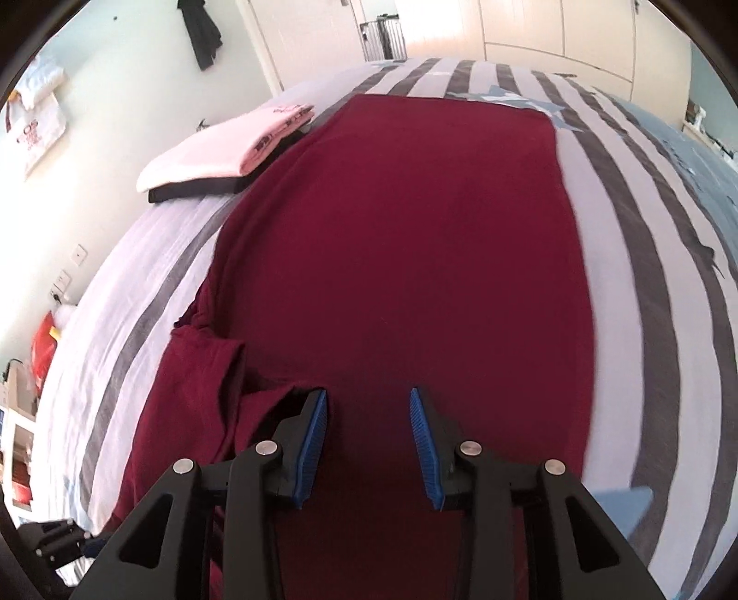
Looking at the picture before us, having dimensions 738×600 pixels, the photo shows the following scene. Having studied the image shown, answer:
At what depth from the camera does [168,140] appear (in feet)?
3.905

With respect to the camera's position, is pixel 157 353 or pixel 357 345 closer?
pixel 357 345

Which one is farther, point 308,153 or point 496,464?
point 308,153

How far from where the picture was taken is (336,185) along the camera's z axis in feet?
0.711

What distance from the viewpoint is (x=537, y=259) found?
14.8 cm

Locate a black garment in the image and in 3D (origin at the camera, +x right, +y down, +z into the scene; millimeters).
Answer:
(194, 192), at (-243, -172, 313)

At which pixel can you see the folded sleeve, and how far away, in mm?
(203, 369), 128 mm

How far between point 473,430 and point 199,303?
0.588ft

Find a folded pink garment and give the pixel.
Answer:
[208, 153]

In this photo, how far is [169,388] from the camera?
124 millimetres

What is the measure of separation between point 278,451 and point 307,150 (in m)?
0.292

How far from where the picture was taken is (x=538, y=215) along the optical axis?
6.52 inches

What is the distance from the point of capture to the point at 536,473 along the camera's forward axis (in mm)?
61

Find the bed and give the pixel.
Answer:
(646, 231)

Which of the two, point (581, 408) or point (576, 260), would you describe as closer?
point (581, 408)

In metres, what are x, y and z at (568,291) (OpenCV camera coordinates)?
(0.115, -0.014, 0.134)

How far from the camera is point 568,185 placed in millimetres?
187

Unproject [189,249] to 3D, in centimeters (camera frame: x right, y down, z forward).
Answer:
(-18.7, -7.0, 24.7)

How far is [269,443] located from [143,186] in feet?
1.712

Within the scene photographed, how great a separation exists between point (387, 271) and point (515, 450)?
11.5cm

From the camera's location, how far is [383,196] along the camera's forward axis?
19.8 centimetres
